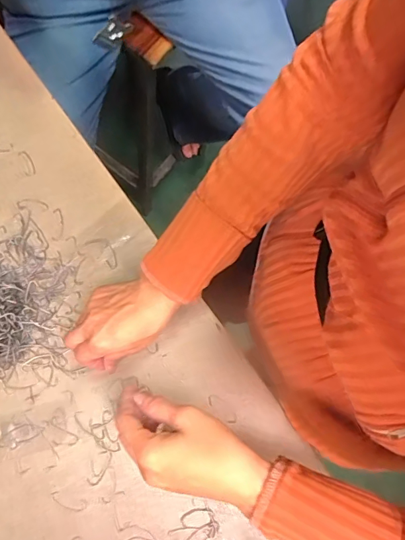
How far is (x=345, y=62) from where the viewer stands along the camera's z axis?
302 millimetres

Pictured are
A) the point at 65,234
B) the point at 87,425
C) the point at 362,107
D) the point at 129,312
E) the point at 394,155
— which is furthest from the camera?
the point at 65,234

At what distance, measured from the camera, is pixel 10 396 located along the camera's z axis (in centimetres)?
42.3

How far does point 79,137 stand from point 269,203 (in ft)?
0.96

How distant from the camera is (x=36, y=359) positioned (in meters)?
0.44

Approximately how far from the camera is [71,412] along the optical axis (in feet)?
1.41

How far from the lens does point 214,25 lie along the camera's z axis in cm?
77.1

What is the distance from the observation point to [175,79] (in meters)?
1.19

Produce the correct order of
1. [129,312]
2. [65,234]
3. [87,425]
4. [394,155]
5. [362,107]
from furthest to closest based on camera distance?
1. [65,234]
2. [87,425]
3. [129,312]
4. [362,107]
5. [394,155]

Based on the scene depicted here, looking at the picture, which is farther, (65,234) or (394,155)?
(65,234)

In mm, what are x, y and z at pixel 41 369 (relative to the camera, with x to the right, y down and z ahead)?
(-179, 112, 438)

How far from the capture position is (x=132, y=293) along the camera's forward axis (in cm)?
39.3

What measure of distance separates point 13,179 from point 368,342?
0.43 meters

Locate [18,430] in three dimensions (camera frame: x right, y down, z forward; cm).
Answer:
(-19.7, 17.3, 41.4)

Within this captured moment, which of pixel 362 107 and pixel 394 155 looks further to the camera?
pixel 362 107

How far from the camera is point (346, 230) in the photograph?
0.30 meters

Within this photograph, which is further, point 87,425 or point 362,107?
point 87,425

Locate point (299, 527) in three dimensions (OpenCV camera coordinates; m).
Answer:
(0.062, 0.171, 0.276)

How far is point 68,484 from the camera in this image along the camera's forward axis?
40.7 cm

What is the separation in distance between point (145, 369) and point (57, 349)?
0.10m

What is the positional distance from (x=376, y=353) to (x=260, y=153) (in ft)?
0.55

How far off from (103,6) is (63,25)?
71 mm

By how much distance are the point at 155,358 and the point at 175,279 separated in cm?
12.9
